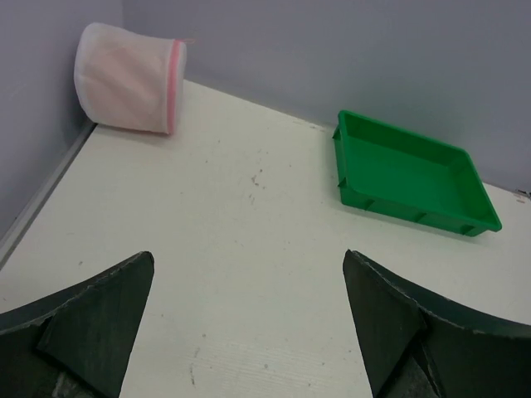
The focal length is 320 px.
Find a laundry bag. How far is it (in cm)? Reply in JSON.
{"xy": [128, 72], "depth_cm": 50.0}
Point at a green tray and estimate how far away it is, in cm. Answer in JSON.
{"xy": [399, 173], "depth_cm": 78.1}
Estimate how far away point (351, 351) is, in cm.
48.3
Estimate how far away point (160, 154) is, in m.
0.581
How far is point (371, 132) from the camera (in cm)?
78.8
